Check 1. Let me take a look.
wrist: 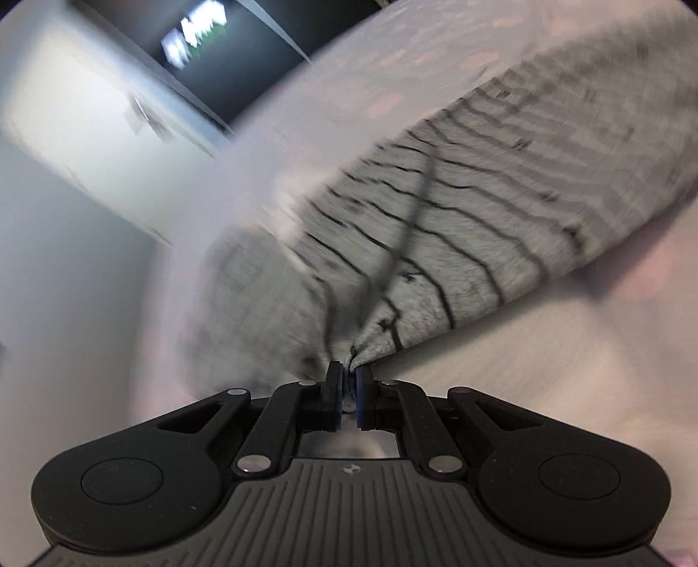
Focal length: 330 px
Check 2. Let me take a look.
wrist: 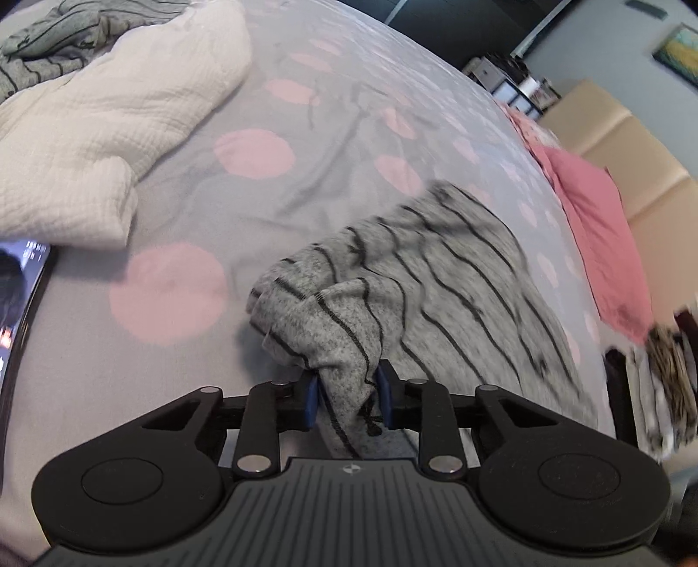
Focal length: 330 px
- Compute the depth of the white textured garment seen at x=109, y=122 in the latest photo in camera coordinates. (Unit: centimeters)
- 16 centimetres
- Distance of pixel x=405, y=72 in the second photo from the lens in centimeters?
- 70 centimetres
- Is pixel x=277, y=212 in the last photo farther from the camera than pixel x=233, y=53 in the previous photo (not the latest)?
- No
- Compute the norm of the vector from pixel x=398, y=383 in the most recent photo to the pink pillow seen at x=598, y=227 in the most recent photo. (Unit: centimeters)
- 100 centimetres
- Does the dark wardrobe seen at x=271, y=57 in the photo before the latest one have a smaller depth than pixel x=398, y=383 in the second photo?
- No
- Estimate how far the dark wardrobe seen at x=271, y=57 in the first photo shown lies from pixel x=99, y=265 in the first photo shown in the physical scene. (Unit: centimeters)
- 172 centimetres
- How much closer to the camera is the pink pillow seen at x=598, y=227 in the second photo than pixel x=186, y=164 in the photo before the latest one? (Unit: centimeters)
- 118 centimetres
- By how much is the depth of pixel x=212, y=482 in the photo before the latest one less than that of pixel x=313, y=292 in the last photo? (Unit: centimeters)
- 10 centimetres
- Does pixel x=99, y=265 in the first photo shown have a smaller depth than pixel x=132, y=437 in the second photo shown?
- No
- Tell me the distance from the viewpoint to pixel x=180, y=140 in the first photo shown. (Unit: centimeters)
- 182 centimetres
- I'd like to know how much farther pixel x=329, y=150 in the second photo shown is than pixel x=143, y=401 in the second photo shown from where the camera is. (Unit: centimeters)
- 18 centimetres
